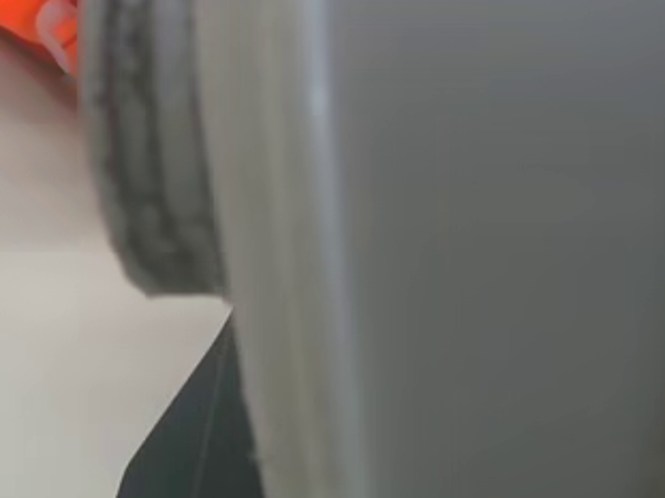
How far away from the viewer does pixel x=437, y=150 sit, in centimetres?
Approximately 5 centimetres
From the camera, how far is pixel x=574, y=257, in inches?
Approximately 2 inches
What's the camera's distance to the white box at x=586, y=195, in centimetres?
Approximately 5 centimetres
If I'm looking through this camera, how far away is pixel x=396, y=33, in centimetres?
Approximately 5 centimetres
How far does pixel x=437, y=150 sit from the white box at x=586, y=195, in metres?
Approximately 0.01 metres
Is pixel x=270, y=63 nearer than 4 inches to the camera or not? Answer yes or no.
Yes
